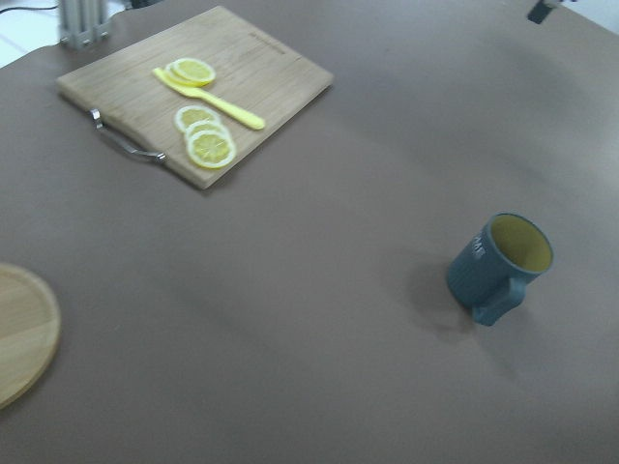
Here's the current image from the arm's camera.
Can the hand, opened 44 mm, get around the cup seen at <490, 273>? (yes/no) no
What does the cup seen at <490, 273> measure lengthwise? about 122 mm
